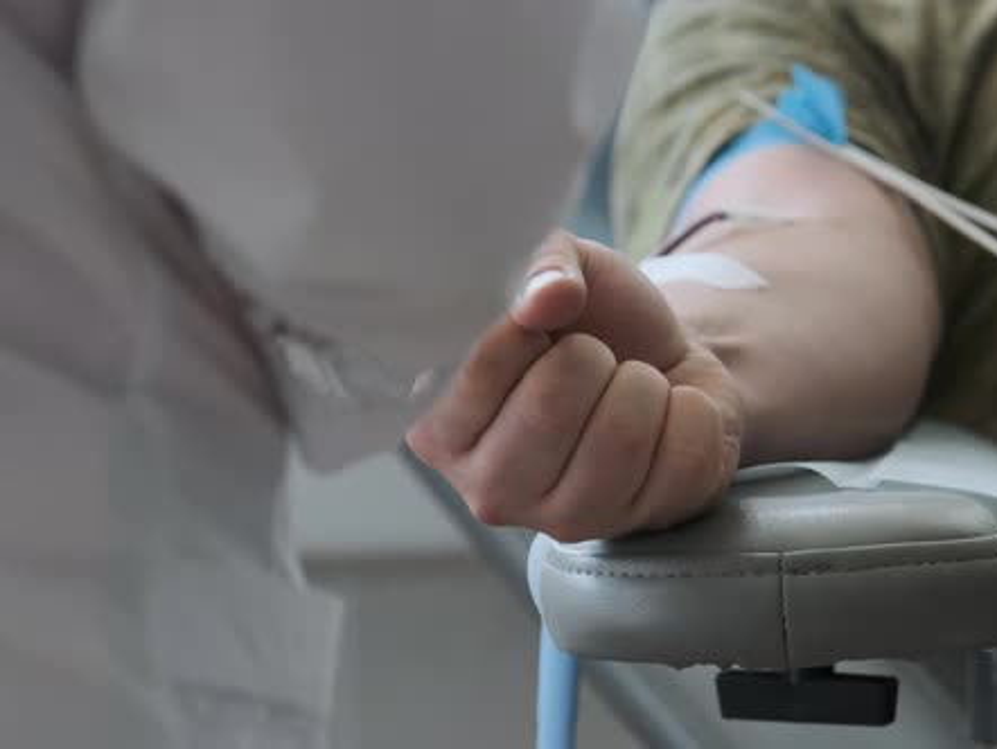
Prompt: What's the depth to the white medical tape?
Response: 89.1 centimetres.

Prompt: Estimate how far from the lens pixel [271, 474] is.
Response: 55.0 centimetres.

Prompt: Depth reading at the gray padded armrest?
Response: 74.2 centimetres.

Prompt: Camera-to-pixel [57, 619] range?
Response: 50.9 centimetres.

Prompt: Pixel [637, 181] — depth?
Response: 104.6 centimetres.

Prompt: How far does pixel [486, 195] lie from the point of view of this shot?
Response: 50.8 centimetres.

